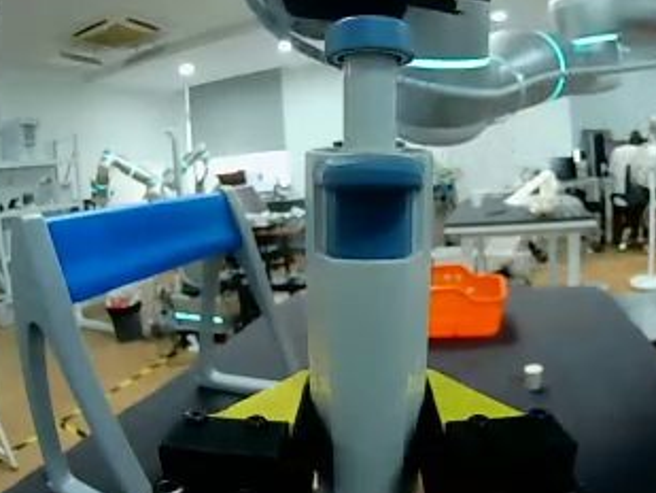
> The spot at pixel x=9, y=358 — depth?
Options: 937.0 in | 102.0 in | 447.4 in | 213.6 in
102.0 in
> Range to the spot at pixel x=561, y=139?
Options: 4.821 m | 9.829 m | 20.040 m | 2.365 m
4.821 m
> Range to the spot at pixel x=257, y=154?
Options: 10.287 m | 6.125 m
6.125 m
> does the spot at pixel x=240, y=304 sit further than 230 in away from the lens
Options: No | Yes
No
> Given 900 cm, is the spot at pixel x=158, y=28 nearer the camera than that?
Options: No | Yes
Yes
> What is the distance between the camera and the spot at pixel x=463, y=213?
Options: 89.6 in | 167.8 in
89.6 in
